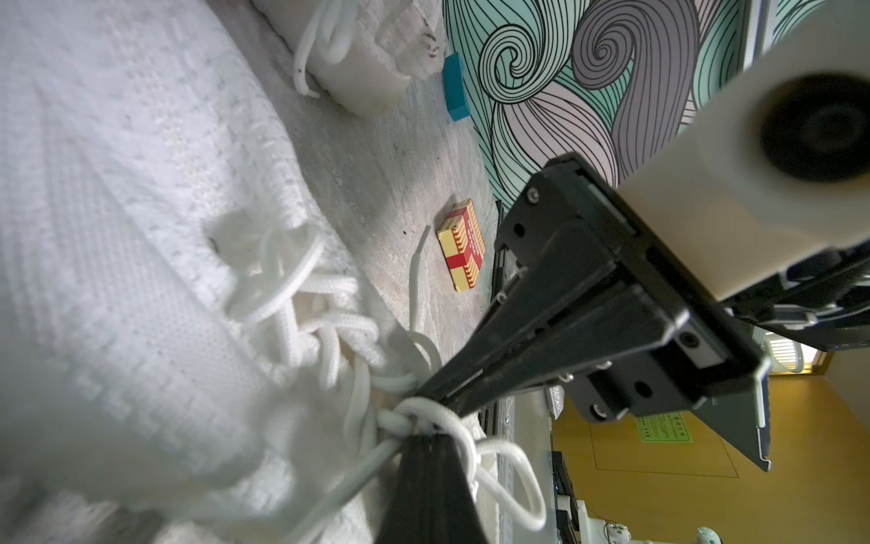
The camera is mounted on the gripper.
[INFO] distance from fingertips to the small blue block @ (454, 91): 17.0 in
